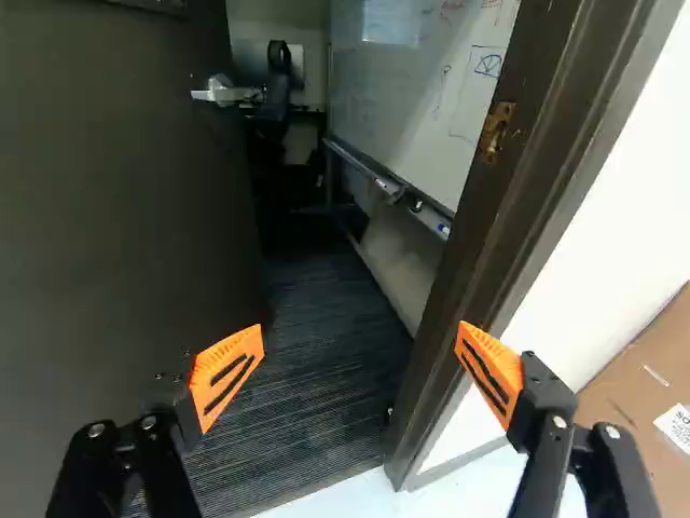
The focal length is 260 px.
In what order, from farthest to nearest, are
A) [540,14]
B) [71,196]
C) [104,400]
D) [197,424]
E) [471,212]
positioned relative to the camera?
1. [104,400]
2. [71,196]
3. [471,212]
4. [540,14]
5. [197,424]

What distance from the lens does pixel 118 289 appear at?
1.935 feet

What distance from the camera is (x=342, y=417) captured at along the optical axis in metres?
0.989

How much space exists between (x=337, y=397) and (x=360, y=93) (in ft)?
4.999

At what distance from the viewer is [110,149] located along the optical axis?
511mm

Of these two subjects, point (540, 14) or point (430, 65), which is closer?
point (540, 14)

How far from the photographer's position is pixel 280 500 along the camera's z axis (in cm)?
76.7

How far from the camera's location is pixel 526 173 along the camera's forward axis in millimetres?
288

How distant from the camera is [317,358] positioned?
3.925ft

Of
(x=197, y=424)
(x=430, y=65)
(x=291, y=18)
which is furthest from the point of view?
(x=291, y=18)

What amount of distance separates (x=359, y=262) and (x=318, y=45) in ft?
8.233

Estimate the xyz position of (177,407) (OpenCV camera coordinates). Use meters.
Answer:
(-0.073, 0.057, 0.106)

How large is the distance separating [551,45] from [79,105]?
0.721 m

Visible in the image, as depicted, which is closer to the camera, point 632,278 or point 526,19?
point 526,19

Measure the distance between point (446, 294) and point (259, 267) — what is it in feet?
2.911

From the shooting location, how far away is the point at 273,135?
2.099 m

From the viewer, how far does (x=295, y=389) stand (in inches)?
42.09

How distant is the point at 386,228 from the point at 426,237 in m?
0.431

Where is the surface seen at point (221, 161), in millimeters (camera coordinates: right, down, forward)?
(-403, -332, 778)

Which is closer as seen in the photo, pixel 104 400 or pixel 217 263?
pixel 104 400

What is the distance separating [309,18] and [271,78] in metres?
1.170

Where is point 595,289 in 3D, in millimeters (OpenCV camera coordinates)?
(448, 36, 468)

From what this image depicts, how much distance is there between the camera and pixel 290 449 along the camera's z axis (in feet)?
2.907
